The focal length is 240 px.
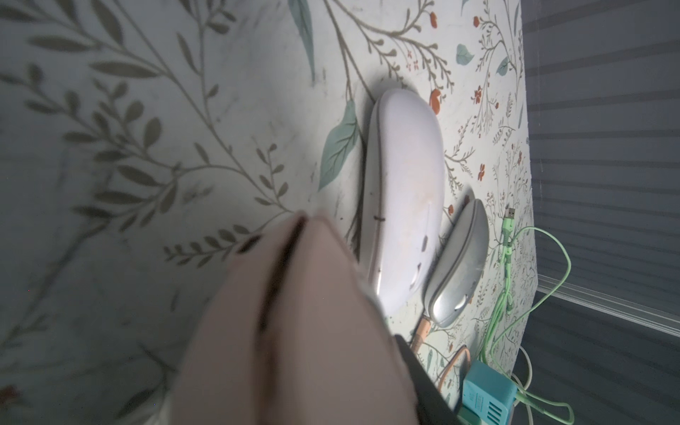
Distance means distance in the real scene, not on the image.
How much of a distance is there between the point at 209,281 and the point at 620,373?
0.986m

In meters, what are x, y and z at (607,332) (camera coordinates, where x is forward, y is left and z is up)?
(0.648, -0.729, -0.306)

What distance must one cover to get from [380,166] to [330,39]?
0.051m

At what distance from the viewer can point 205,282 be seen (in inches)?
3.00

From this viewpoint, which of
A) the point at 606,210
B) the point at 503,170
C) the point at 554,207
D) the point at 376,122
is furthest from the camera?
the point at 554,207

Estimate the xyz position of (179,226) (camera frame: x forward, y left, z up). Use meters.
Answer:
(0.069, 0.047, -0.004)

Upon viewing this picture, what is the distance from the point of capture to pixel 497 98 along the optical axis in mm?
232

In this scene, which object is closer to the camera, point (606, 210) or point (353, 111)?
point (353, 111)

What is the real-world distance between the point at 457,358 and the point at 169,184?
329 mm

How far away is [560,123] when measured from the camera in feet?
1.158

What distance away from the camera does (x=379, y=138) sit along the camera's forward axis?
0.103 meters

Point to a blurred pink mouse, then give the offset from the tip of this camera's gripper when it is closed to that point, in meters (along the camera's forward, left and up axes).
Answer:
(295,332), offset (-0.030, 0.012, 0.020)

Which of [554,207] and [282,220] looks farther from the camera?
[554,207]

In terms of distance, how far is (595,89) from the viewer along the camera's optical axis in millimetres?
298

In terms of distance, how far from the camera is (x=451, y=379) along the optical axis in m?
0.283

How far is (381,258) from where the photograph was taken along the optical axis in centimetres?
10.7

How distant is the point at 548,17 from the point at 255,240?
0.383 meters

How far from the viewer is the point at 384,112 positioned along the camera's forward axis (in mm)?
103
